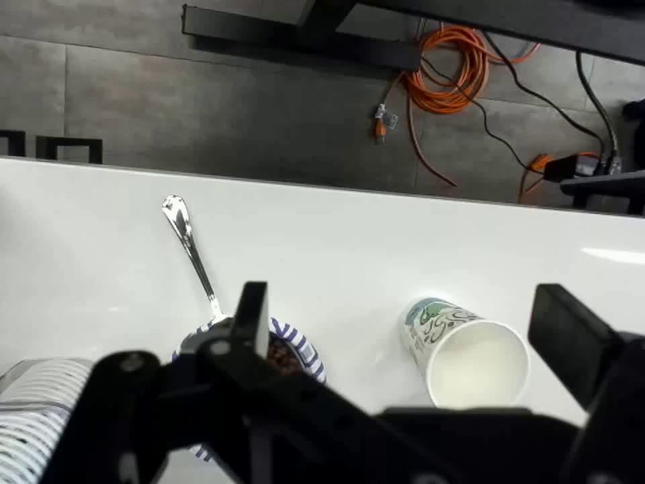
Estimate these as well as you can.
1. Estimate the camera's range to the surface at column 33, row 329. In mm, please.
452 millimeters
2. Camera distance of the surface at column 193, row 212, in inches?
17.9 inches
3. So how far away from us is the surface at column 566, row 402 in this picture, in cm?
55.5 centimeters
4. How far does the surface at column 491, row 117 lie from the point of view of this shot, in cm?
145.0 centimeters
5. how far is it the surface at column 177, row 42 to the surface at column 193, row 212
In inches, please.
39.4 inches
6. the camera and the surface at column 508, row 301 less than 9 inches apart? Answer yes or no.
no
